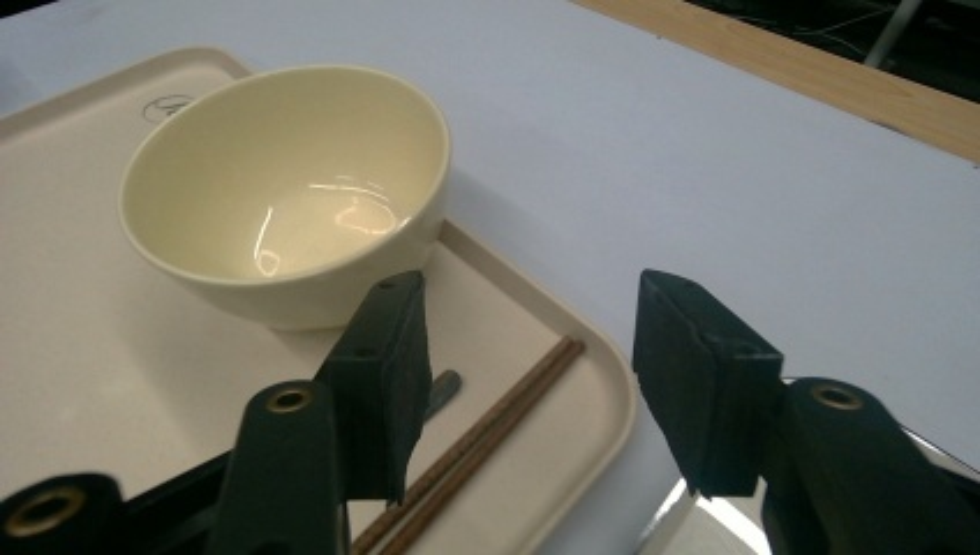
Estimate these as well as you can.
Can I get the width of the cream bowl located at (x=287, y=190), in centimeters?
11.4 centimeters
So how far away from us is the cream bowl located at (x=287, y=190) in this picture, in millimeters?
252 millimeters
